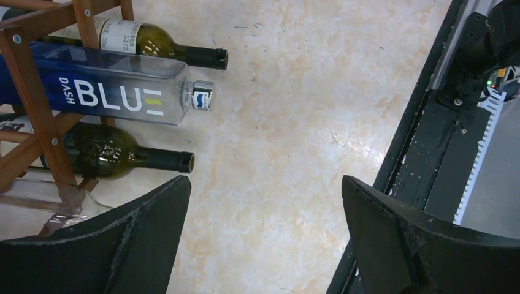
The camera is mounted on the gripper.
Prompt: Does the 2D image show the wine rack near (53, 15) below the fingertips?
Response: No

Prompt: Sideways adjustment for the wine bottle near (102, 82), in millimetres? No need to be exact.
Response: Left by 170 mm

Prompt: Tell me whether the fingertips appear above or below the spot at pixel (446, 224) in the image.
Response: Above

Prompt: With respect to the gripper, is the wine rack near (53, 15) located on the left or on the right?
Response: Left

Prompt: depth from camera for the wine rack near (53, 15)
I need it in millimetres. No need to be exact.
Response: Around 267 mm

